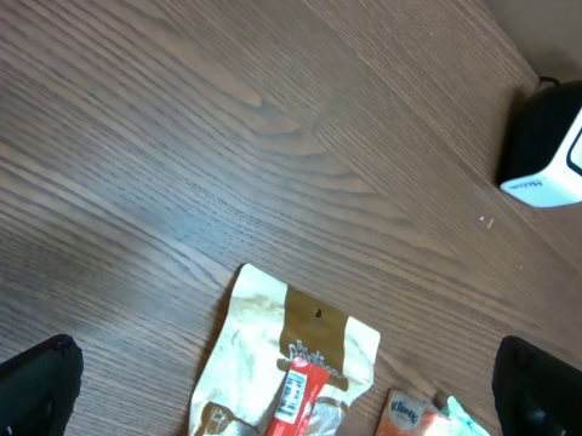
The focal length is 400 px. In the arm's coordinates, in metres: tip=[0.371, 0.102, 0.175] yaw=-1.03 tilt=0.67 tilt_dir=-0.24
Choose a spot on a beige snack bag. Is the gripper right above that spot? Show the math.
Beige snack bag: at (283, 326)
Spot straight below the gripper: (143, 267)
Offset right in the image ≈ 0.094 m
Offset up in the image ≈ -0.045 m
Image right, in the arm's axes = (cos(yaw), sin(yaw)) = (cos(-1.03), sin(-1.03)) = (0.515, -0.857)
Image up, in the arm's axes = (-sin(yaw), cos(yaw)) = (0.857, 0.515)
Move = offset right × image right + offset up × image up = 0.094 × (0.515, -0.857) + (-0.045) × (0.857, 0.515) = (0.010, -0.104) m
Target = tip + move = (0.371, 0.102) + (0.010, -0.104) = (0.381, -0.002) m
Distance to move = √(0.010² + (-0.104)²) = 0.104 m
Lined up (within 0.02 m)? 0.104 ≥ 0.02, so no
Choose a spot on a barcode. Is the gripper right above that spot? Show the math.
Barcode: at (287, 411)
Spot straight below the gripper: (143, 267)
Offset right in the image ≈ 0.089 m
Offset up in the image ≈ -0.099 m
Image right, in the arm's axes = (cos(yaw), sin(yaw)) = (cos(-1.03), sin(-1.03)) = (0.515, -0.857)
Image up, in the arm's axes = (-sin(yaw), cos(yaw)) = (0.857, 0.515)
Move = offset right × image right + offset up × image up = 0.089 × (0.515, -0.857) + (-0.099) × (0.857, 0.515) = (-0.039, -0.127) m
Target = tip + move = (0.371, 0.102) + (-0.039, -0.127) = (0.332, -0.025) m
Distance to move = √((-0.039)² + (-0.127)²) = 0.133 m
Lined up (within 0.02 m)? 0.133 ≥ 0.02, so no
